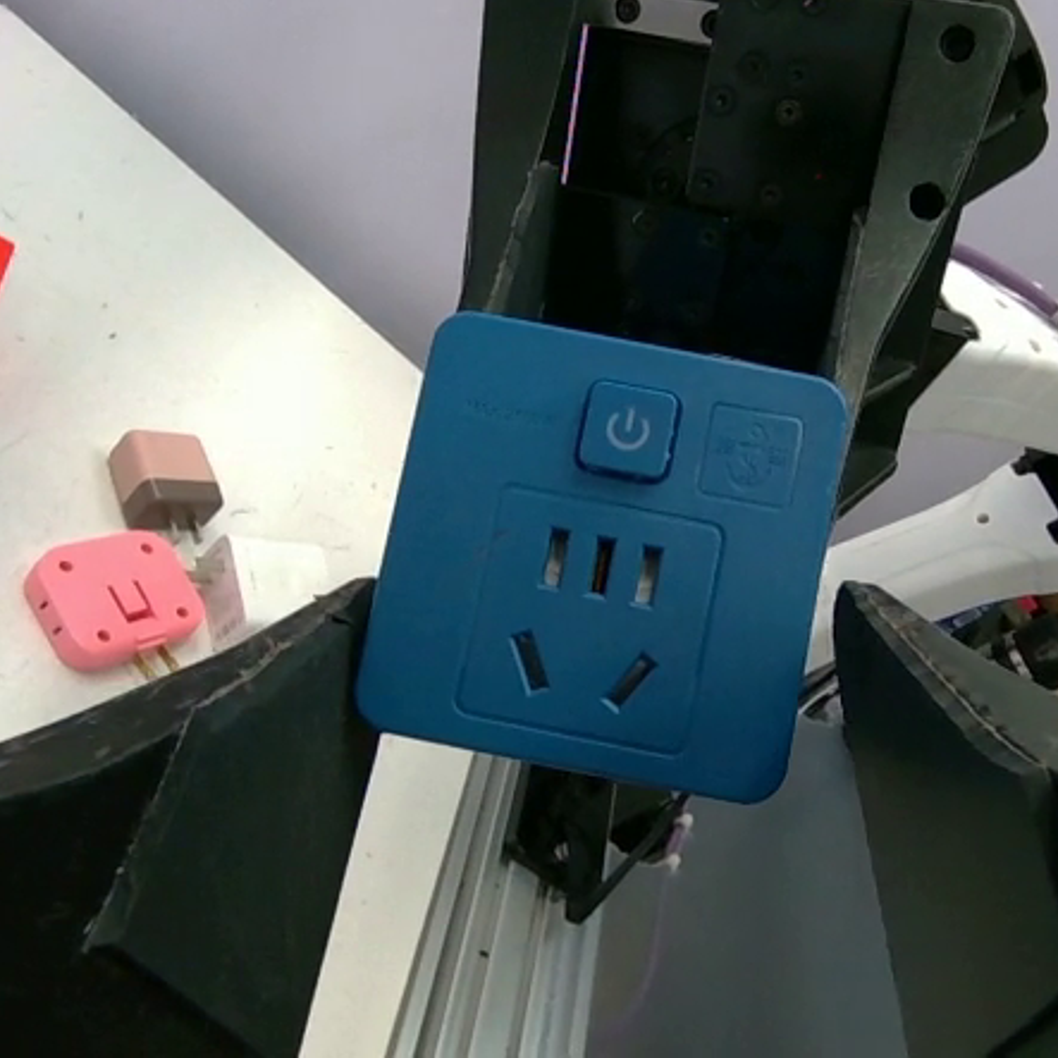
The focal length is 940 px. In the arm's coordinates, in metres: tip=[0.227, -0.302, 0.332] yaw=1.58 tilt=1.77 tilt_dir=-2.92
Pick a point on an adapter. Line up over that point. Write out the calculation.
Adapter: at (605, 560)
Where the gripper would land: (612, 598)
Error right in the picture ≈ -0.013 m
Error up in the picture ≈ -0.015 m (as if seen from straight overhead; perspective puts the point's pixel above the landing spot)
Picture right, in the arm's axes = (cos(yaw), sin(yaw)) = (cos(1.58), sin(1.58)) = (-0.009, 1.000)
Picture up, in the arm's axes = (-sin(yaw), cos(yaw)) = (-1.000, -0.009)
Move = error right × picture right + error up × picture up = -0.013 × (-0.009, 1.000) + (-0.015) × (-1.000, -0.009) = (0.015, -0.013) m
Goal = tip + move = (0.227, -0.302) + (0.015, -0.013) = (0.242, -0.315) m
Length of the move = √(0.015² + (-0.013)²) = 0.01985 m
Lined up already (within 0.02 m)? 0.01985 < 0.02, so yes
